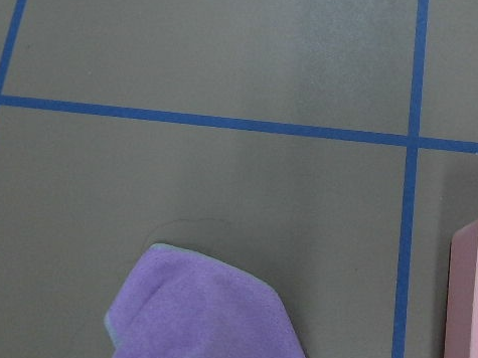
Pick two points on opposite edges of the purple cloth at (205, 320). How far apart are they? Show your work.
True span ~ 15.4 cm
Endpoints: (106, 320), (289, 320)
Apparent span = 289 - 106 = 183 px
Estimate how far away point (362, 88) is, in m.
0.429
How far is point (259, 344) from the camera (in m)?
0.372
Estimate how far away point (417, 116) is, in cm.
42.1
